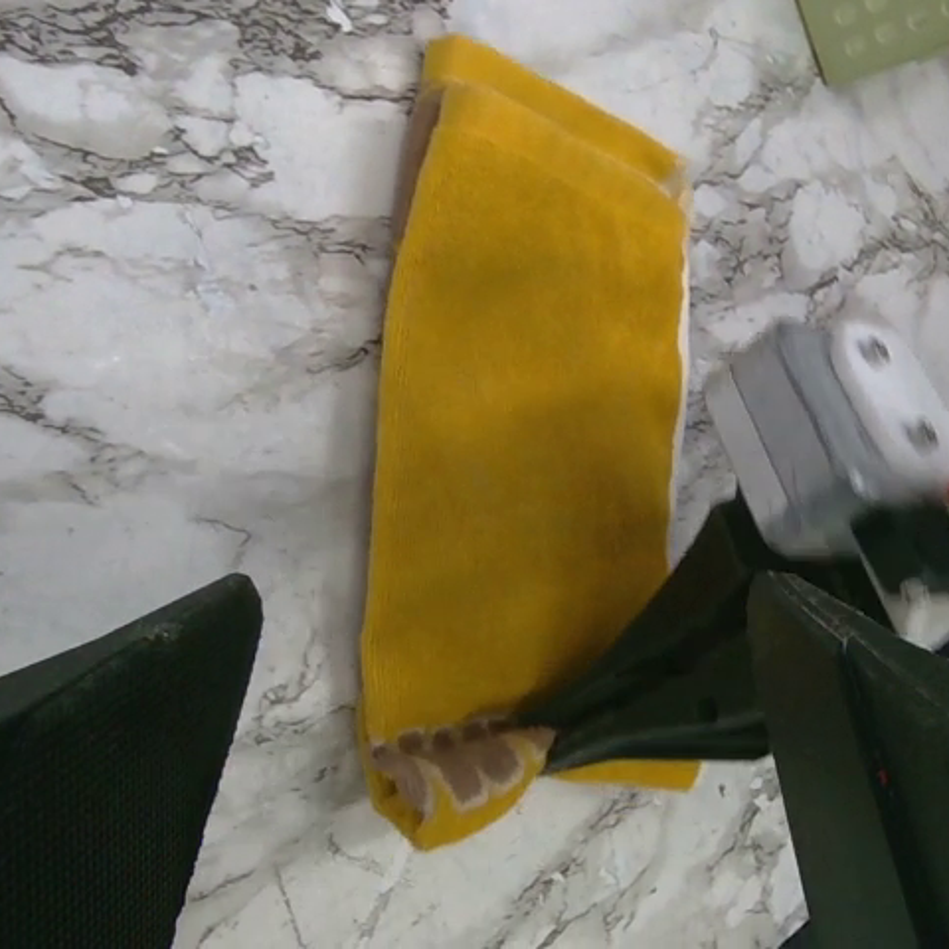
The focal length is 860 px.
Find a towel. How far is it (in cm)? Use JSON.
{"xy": [532, 376], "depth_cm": 28.9}
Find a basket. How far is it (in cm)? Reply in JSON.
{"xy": [859, 44], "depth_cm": 40.2}
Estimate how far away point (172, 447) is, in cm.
22.9
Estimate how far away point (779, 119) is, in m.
0.40
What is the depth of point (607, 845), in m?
0.33
